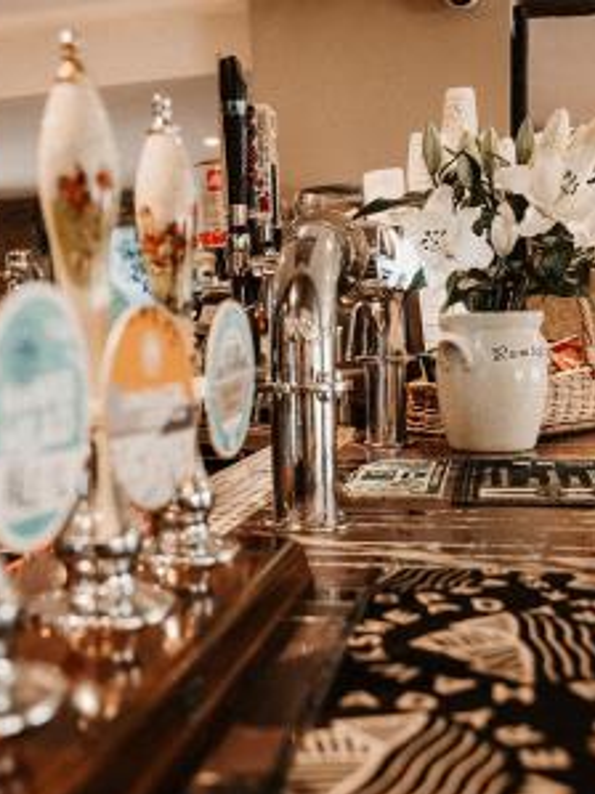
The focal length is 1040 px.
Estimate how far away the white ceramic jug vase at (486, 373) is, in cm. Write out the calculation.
Opposite edges: (493, 312), (493, 453)
Real size ≈ 27.0 cm
Size in pixels = 453 − 312 = 141 px
Depth = focal length × real size / size in pixels = 1040 × 27.0 / 141 = 199.1 cm
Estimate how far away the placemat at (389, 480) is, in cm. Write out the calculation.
Opposite edges: (346, 479), (446, 479)
Real size ≈ 16.9 cm
Size in pixels = 446 − 346 = 100 px
Depth = focal length × real size / size in pixels = 1040 × 16.9 / 100 = 175.8 cm
